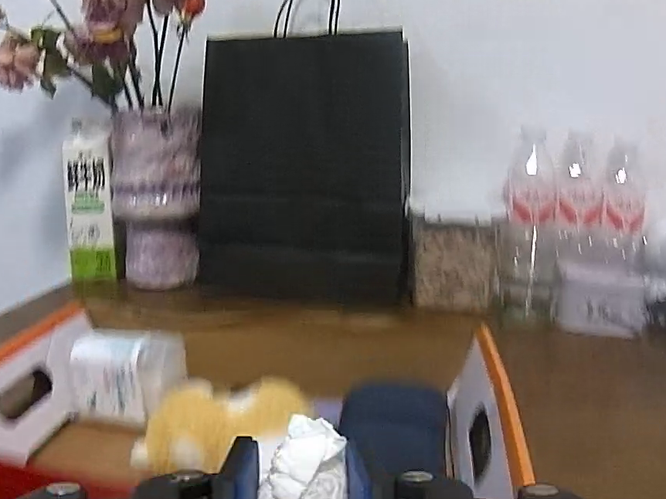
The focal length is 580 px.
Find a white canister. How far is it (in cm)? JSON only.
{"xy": [123, 375], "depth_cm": 38.8}
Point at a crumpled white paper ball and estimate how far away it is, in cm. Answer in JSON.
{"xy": [308, 490], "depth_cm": 11.9}
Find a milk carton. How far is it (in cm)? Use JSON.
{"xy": [87, 213], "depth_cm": 77.9}
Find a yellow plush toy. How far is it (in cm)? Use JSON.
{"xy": [215, 421], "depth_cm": 31.9}
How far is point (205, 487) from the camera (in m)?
0.101
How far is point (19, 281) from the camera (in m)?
0.979
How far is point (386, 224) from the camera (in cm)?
65.7
